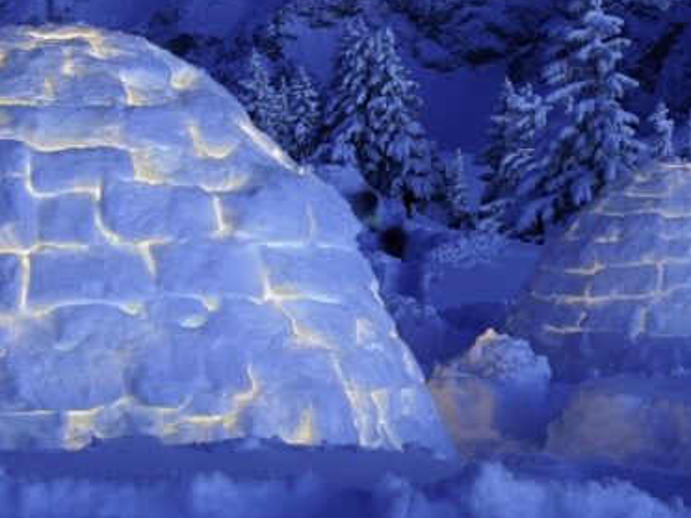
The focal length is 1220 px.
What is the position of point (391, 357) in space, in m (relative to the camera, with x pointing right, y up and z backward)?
(0.21, -0.43, -5.46)

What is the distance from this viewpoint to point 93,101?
519 cm

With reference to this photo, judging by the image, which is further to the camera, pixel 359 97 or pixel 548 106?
pixel 359 97

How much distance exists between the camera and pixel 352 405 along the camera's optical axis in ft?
16.4

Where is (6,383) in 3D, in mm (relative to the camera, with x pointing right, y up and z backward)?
(-1155, -417, -4518)

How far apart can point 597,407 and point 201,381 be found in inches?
112

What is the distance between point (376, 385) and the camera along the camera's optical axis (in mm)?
5238

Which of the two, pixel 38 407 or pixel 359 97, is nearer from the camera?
pixel 38 407

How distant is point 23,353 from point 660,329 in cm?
552

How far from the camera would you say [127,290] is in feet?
15.5

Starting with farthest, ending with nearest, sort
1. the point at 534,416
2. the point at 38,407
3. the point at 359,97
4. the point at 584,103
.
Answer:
the point at 359,97, the point at 584,103, the point at 534,416, the point at 38,407

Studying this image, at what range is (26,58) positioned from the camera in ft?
17.7

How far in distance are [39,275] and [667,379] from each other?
3.94 meters

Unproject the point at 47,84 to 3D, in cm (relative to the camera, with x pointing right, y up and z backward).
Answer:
(-122, 73, -524)

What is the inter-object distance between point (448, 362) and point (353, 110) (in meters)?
27.0

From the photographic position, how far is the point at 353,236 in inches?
217

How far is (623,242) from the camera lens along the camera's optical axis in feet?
30.2

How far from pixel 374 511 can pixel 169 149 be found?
2.39m

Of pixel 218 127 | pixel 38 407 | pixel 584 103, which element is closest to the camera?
pixel 38 407

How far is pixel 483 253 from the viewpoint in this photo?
881 inches

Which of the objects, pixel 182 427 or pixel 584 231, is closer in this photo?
pixel 182 427

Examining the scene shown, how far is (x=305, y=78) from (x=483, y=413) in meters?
40.0

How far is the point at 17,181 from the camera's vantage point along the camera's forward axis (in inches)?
191
